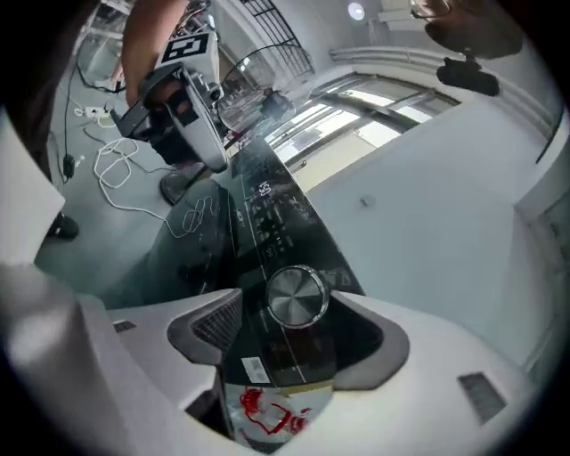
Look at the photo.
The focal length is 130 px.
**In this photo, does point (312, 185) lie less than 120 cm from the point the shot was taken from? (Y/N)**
N

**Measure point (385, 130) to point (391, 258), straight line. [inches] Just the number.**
77.8

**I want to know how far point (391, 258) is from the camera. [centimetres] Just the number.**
67.6

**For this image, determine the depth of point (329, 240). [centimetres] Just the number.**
13.8

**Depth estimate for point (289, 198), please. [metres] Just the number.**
0.189

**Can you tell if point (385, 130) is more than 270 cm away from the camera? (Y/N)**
N

